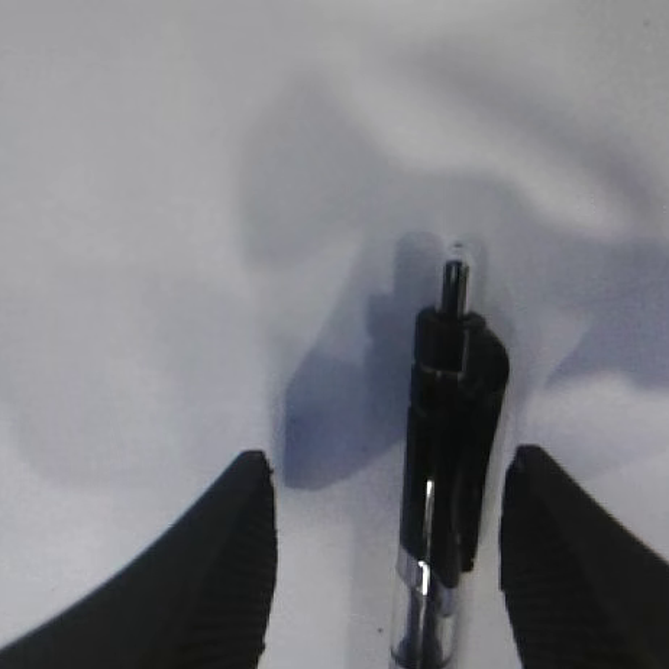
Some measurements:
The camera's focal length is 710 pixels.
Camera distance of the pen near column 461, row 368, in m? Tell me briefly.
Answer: 0.115 m, roughly.
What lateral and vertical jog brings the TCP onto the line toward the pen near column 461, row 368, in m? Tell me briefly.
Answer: 0.013 m to the right and 0.019 m up, roughly.
